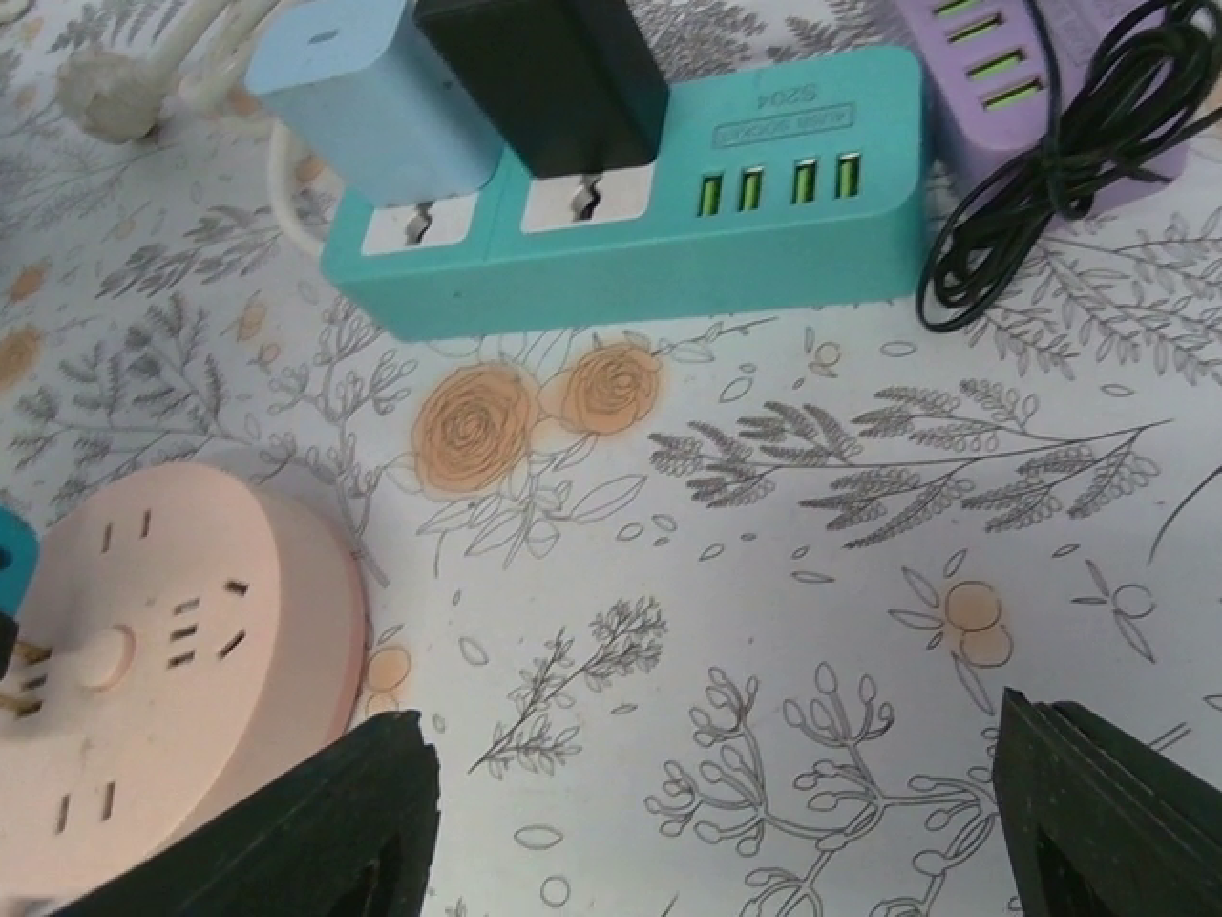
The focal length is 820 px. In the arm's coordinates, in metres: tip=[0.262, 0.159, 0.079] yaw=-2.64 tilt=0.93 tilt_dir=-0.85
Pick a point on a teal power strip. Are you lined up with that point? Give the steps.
Teal power strip: pixel (770, 214)
Going straight down, the gripper lands at: (845, 799)
Gap right in the image: about -0.002 m
Gap up in the image: about 0.115 m
Image right, in the arm's axes = (cos(yaw), sin(yaw)) = (cos(-2.64), sin(-2.64)) = (-0.877, -0.481)
Image up, in the arm's axes = (-sin(yaw), cos(yaw)) = (0.481, -0.877)
Move = gap right * image right + gap up * image up = -0.002 * (-0.877, -0.481) + 0.115 * (0.481, -0.877) = (0.057, -0.100) m
Target = tip + move = (0.262, 0.159) + (0.057, -0.100) = (0.319, 0.059) m
Distance to move = sqrt(0.057^2 + (-0.100)^2) = 0.115 m
Lined up (within 0.02 m)? 0.115 >= 0.02, so no
